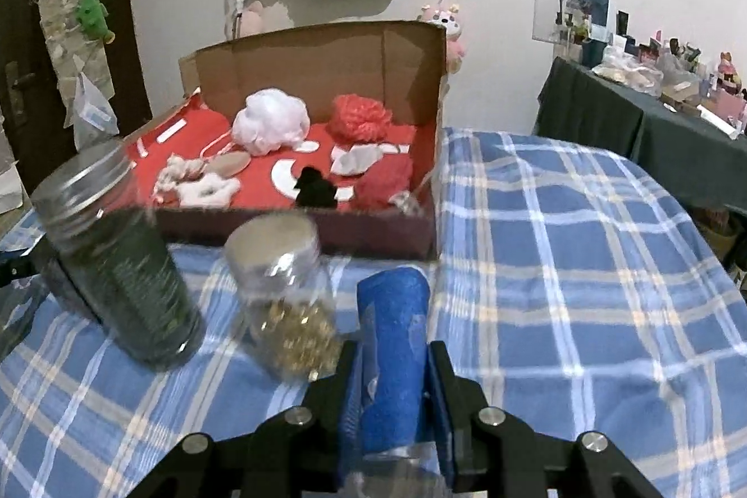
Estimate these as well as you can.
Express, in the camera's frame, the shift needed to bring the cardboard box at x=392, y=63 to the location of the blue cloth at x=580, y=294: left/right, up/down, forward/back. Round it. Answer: right 5 in, down 10 in, back 6 in
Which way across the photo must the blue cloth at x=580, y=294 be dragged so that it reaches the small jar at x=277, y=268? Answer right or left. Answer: left
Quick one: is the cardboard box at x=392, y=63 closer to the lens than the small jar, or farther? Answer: farther
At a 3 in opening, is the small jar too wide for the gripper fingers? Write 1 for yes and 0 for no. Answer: 0
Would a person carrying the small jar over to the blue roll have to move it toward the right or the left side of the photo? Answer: right
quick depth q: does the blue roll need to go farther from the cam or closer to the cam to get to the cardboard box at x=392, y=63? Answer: farther
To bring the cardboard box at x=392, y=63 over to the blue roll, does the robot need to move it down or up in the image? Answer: down
